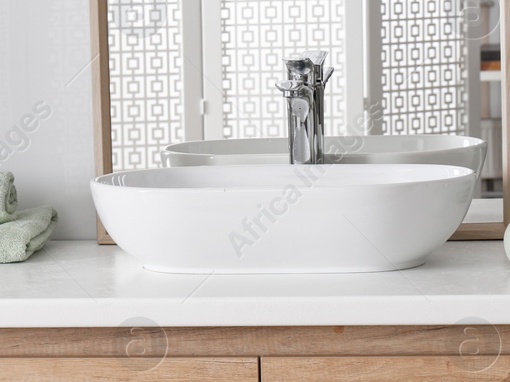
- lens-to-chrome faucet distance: 2.09 meters.
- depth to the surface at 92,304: 1.75 meters.
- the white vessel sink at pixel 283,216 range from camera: 1.82 meters.
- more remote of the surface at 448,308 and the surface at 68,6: The surface at 68,6.
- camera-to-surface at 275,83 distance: 2.12 meters.
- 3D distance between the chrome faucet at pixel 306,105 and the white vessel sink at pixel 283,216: 0.31 meters.
